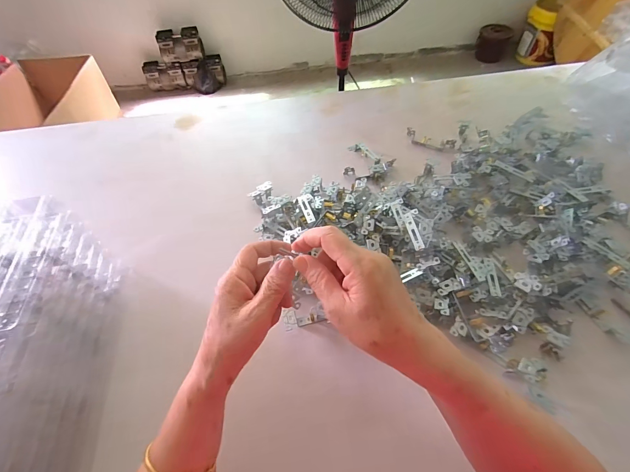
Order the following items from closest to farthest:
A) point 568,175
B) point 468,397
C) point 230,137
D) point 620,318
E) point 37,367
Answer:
point 468,397 → point 37,367 → point 620,318 → point 568,175 → point 230,137

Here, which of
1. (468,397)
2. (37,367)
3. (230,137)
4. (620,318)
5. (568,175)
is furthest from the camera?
(230,137)

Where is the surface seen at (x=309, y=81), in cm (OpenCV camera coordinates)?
(-5.0, -122.3, 248.0)

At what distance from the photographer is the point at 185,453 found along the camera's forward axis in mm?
293

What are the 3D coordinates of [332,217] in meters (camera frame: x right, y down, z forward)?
(0.028, -0.032, 0.534)

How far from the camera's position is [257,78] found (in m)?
2.55

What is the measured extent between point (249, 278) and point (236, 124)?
1.806 ft

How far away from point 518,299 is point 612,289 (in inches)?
6.24

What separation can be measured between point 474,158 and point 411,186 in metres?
0.15

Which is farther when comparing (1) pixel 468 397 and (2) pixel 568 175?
(2) pixel 568 175

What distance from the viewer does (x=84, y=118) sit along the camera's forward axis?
1.71m

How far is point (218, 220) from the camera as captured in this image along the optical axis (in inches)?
29.04

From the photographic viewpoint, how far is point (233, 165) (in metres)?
0.74

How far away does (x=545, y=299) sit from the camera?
47.9cm

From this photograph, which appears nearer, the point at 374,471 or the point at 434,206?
the point at 374,471

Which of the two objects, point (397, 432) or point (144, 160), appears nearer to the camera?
point (397, 432)

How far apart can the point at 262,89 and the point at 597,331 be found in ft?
8.48

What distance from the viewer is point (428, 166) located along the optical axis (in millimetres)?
647

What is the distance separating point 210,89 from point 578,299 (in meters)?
2.60

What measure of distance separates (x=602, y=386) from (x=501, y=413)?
313mm

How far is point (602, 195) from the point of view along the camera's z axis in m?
0.59

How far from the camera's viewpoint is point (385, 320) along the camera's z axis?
0.27 m

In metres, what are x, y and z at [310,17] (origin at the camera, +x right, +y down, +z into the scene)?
(-0.017, -0.703, 0.996)
